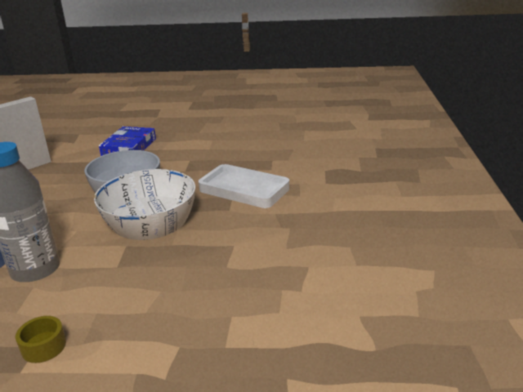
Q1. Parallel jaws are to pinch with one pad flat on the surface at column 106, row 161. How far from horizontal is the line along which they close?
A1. 9 deg.

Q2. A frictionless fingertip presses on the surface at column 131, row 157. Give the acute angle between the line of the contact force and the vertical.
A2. 81 deg.

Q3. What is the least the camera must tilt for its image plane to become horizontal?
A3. 61 deg.

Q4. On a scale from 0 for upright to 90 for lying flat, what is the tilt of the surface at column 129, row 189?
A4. 20 deg.

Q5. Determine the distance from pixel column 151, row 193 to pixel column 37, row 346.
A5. 11 inches.

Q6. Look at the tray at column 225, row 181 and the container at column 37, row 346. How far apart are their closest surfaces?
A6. 11 inches.

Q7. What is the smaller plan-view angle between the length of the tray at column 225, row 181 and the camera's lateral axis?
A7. 30 deg.

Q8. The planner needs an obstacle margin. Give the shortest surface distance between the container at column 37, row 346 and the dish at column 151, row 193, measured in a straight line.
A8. 5 inches.

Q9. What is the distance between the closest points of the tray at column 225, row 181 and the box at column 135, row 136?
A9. 6 inches.

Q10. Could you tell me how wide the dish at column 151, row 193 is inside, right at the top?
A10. 4 inches.

